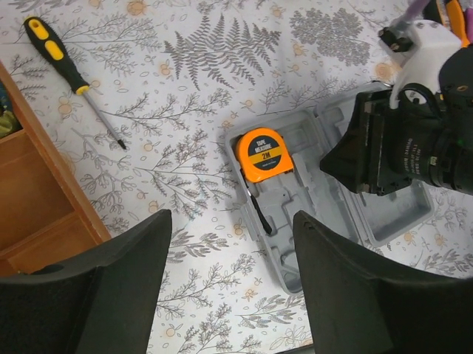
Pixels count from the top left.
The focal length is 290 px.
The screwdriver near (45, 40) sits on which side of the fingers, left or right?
From what I can see, left.
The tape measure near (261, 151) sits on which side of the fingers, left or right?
From what I can see, right.
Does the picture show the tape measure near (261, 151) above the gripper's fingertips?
Yes.
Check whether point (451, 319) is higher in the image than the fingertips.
No.
